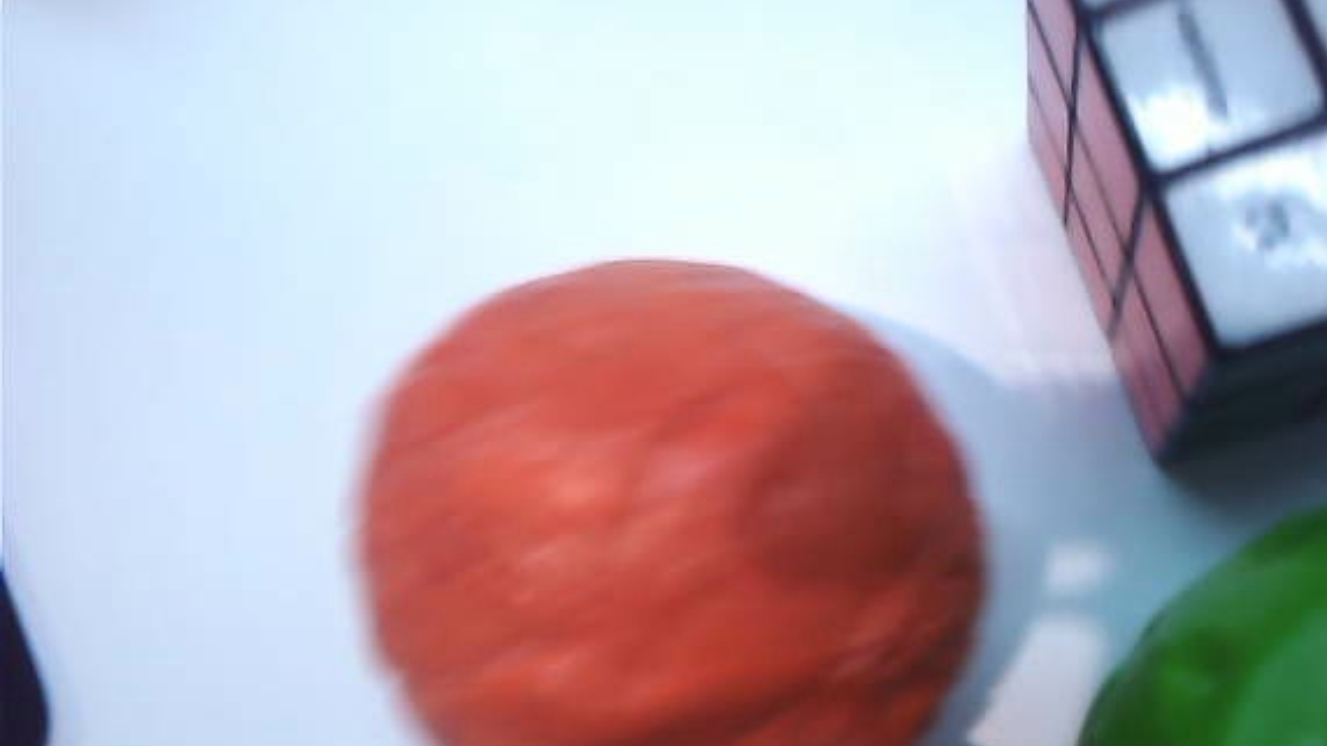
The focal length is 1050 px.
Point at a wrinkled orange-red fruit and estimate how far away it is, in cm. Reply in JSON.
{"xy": [675, 542], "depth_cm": 9.8}
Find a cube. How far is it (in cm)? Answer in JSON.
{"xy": [1258, 75], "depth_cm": 10.2}
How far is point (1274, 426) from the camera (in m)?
0.144
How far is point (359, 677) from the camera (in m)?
0.182
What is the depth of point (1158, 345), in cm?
12.2
